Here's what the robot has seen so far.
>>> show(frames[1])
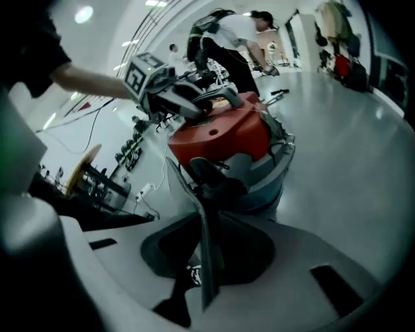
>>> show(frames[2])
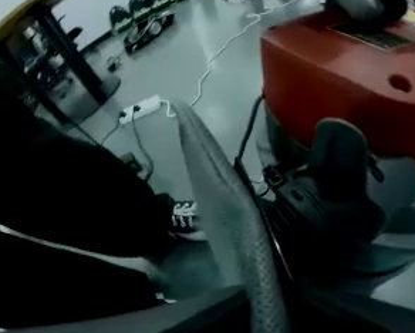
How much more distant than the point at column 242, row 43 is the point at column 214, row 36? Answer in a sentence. That's about 0.26m.
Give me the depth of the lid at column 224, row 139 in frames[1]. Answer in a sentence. The depth is 0.13m.
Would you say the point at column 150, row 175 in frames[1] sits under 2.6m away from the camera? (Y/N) Y.
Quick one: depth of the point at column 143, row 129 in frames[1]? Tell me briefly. Around 5.14m.
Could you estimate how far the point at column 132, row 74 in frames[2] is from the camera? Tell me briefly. Approximately 1.61m.
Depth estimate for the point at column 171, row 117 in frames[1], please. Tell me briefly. Roughly 2.63m.
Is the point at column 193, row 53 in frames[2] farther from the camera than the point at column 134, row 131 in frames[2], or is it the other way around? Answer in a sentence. The point at column 193, row 53 in frames[2] is the more distant one.
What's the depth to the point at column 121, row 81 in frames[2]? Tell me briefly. Around 1.62m.
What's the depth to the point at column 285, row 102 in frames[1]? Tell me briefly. 0.81m or so.
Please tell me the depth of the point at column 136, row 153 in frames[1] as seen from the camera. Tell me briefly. Approximately 2.07m.
